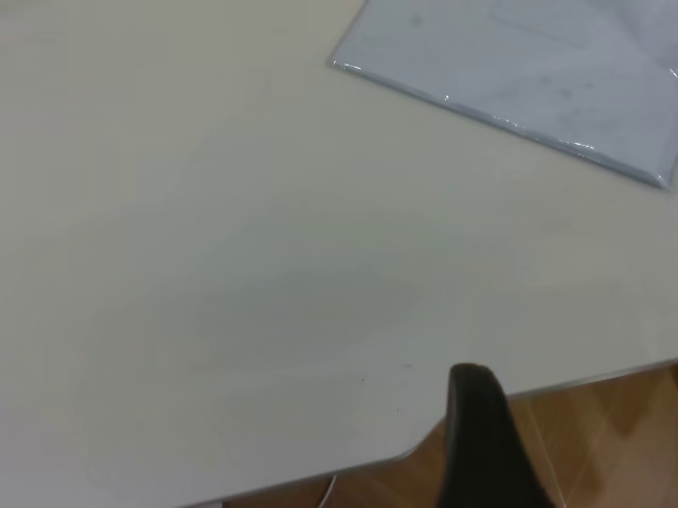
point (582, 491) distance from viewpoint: 127.4 centimetres
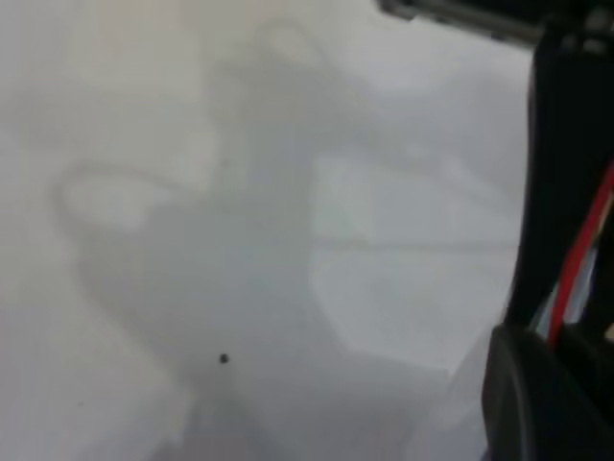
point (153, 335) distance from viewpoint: 26.9 centimetres
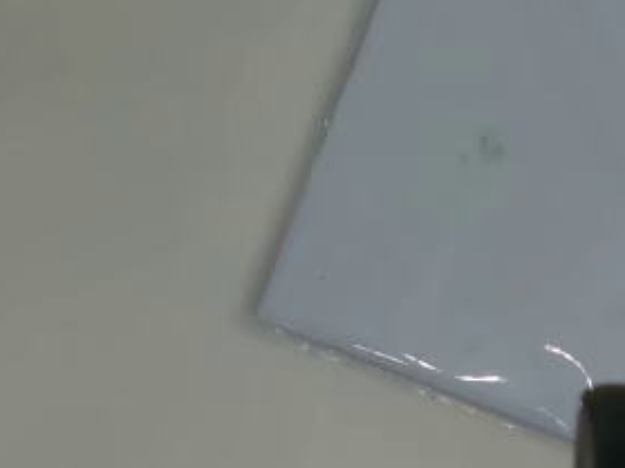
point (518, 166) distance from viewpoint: 45.4 centimetres
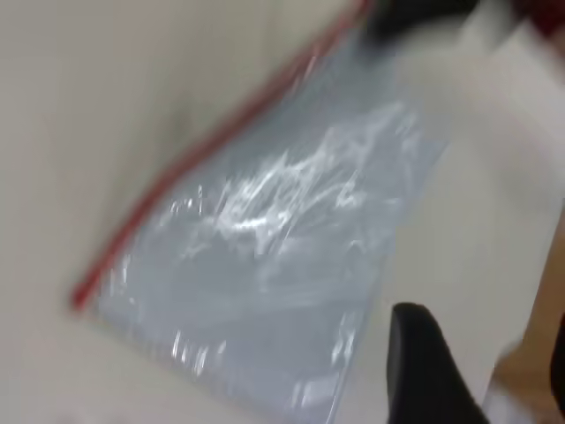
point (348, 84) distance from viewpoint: 60.6 centimetres
